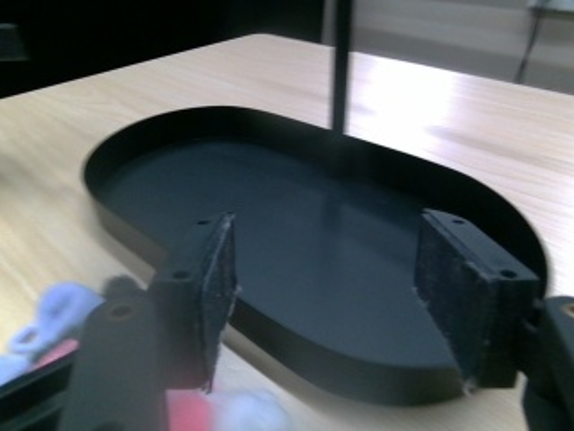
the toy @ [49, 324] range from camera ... 144 mm
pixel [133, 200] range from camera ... 276 mm
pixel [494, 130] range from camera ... 364 mm
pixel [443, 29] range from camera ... 1395 mm
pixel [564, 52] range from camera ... 1187 mm
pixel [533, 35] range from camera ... 1211 mm
